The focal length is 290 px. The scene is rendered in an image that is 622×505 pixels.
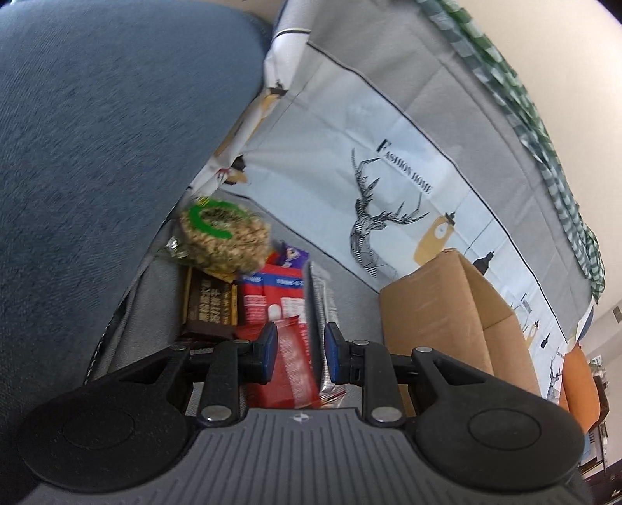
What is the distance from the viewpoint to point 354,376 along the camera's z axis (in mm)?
102

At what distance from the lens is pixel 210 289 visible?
0.224 metres

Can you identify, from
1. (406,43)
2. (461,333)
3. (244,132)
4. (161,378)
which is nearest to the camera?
(161,378)

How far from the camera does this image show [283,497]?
0.037m

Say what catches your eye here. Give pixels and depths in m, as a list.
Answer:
- cardboard box [439,310]: 0.310 m

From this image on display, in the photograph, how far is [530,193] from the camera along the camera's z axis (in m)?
0.507

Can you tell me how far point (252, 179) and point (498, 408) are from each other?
38.1cm

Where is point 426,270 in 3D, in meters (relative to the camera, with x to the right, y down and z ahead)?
(0.163, 0.014, 0.357)

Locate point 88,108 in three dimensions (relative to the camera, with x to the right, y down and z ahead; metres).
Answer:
(-0.071, -0.050, 0.066)

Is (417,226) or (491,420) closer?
(491,420)

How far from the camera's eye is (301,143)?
0.414 metres

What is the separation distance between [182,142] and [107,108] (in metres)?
0.056

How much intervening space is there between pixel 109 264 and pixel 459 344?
0.307 meters

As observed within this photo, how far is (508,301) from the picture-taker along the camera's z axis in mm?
634

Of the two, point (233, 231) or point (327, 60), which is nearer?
point (233, 231)

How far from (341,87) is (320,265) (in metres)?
0.272

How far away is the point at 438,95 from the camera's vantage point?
0.398m

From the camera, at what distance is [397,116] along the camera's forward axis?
41.7 centimetres
